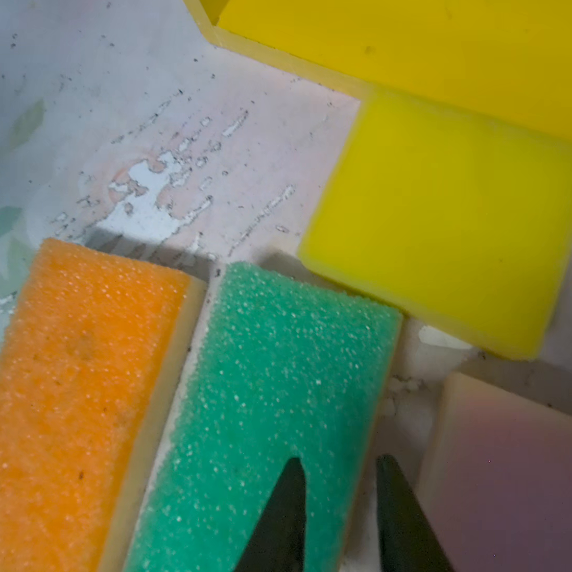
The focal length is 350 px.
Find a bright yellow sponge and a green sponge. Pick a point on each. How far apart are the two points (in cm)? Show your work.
Bright yellow sponge: pixel (443, 225), depth ≈ 12.6 cm
Green sponge: pixel (287, 379), depth ≈ 13.0 cm
Gap in the image plane ≈ 7.7 cm
Depth gap = 13.0 − 12.6 = 0.4 cm
Distance = √(gap in the image plane² + depth gap²) = √(7.7² + 0.4²) = 7.7 cm
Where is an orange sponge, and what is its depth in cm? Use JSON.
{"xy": [40, 505], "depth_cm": 13.0}
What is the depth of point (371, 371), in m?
0.128
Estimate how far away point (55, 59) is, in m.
0.201
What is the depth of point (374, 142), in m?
0.136
